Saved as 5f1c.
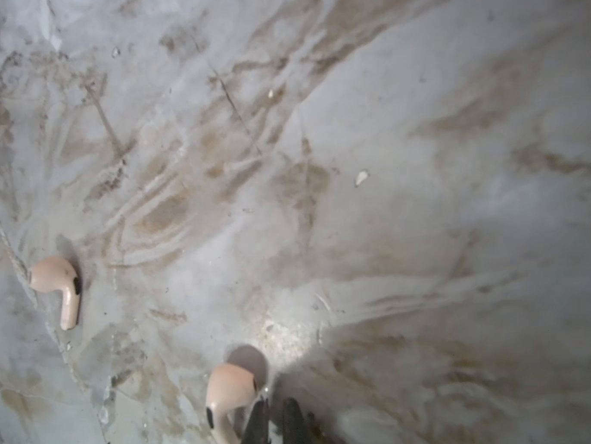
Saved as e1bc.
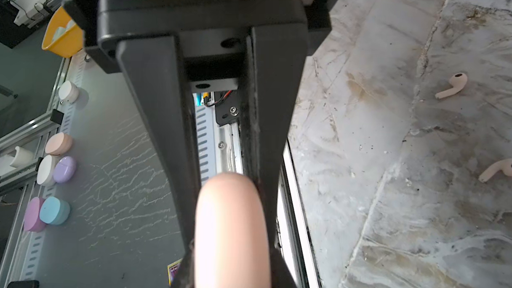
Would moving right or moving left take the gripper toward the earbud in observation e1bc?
Right.
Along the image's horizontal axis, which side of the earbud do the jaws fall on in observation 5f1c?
Right.
